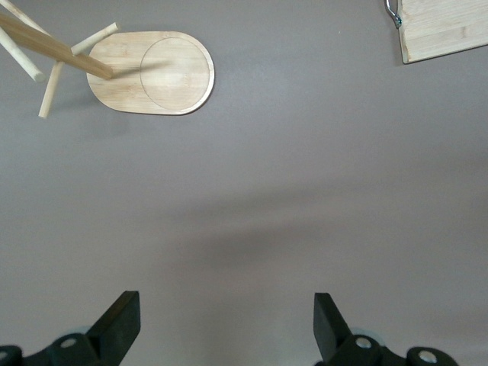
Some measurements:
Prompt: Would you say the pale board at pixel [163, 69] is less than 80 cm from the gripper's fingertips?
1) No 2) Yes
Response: 2)

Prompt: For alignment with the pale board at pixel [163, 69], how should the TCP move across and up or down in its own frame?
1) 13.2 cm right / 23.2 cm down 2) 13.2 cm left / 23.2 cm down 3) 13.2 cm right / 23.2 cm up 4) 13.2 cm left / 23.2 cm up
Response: 4)

